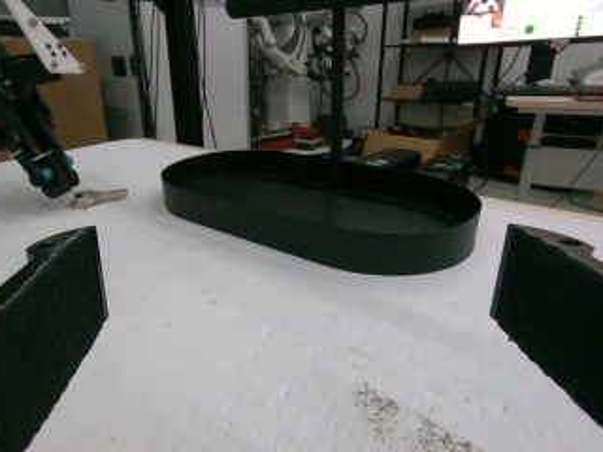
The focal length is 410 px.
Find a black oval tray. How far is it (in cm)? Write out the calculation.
Pixel: (375, 221)
Edge pixels: (164, 187), (473, 236)
Size in the image = sqrt((473 - 164)^2 + (236 - 187)^2) = 313 px
Physical size ≈ 24.9 cm
Distance = focal length * physical size / size in the image = 410 * 24.9 / 313 = 32.6 cm
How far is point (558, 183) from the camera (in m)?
1.585
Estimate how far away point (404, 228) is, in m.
0.332
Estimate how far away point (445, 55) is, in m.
2.962
